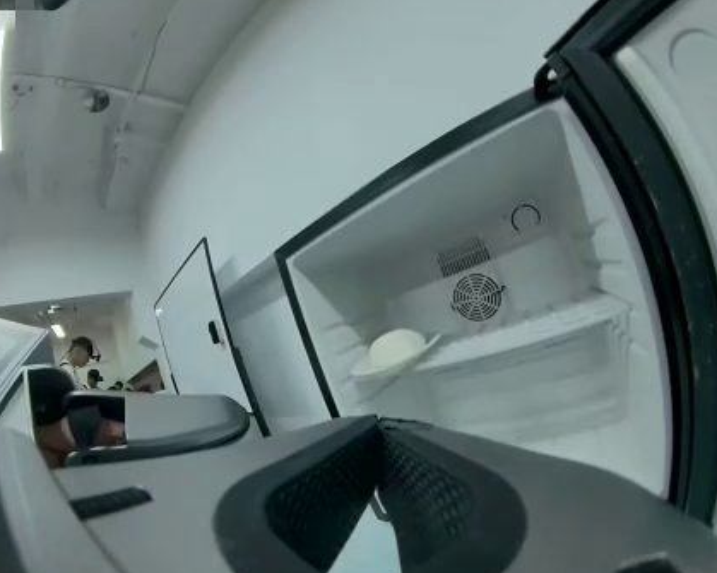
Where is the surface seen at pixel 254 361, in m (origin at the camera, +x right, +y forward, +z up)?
(-0.674, 1.575, -0.481)

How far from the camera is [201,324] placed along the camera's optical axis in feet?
4.267

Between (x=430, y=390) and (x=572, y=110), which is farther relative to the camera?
(x=430, y=390)

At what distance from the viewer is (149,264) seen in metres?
2.402

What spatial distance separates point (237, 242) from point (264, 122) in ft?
2.011

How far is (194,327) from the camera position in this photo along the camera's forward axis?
4.482ft

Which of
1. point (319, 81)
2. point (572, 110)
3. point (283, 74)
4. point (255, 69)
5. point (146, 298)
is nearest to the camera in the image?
point (572, 110)

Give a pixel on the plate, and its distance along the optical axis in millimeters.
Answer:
(397, 353), 346 millimeters

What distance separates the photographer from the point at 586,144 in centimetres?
15.2

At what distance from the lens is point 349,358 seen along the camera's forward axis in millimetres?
387

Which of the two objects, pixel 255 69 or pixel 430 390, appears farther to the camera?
pixel 255 69

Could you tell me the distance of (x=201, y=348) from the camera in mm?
1342

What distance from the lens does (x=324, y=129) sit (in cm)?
89.9

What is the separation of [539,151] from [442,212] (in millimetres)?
154

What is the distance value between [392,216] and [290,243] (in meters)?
0.151

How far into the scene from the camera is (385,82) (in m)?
0.738

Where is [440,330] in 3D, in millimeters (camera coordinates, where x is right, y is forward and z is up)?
(152, 459, -83)

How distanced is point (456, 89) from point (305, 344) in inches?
31.24
